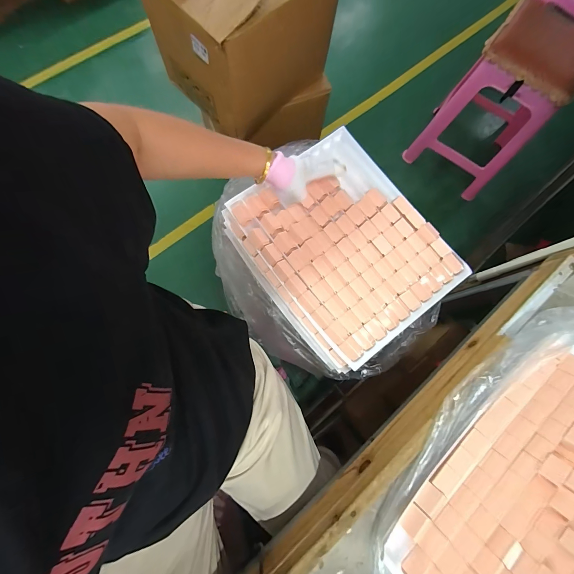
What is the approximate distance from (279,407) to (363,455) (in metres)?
0.145

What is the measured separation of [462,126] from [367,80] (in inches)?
20.73

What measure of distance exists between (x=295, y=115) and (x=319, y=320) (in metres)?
0.834

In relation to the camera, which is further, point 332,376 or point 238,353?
point 332,376

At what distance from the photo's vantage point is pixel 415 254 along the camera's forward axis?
0.544 meters

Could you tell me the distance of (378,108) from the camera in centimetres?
135.7

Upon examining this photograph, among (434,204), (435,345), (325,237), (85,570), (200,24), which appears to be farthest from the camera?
(434,204)

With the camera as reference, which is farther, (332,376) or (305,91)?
(305,91)

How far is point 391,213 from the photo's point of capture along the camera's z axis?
55.6cm

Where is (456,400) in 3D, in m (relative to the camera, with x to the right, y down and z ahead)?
(0.228, 0.153, 0.383)

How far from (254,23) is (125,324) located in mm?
717

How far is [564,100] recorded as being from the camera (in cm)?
84.0

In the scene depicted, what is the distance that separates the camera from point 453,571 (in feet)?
1.087

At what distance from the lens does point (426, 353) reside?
0.807m

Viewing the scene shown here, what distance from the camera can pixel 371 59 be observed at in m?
1.567

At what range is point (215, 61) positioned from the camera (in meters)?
0.667

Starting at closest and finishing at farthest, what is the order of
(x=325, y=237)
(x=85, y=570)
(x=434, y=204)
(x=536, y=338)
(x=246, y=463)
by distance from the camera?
(x=85, y=570) < (x=536, y=338) < (x=246, y=463) < (x=325, y=237) < (x=434, y=204)

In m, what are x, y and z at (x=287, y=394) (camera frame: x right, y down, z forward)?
(0.000, 0.190, 0.501)

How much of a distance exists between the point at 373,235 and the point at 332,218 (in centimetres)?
8.4

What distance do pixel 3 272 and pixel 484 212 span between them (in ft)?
4.883

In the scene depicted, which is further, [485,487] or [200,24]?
[200,24]

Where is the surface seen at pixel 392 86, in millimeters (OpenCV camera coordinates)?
(513, -975, 1385)

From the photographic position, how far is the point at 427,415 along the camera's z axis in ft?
1.302
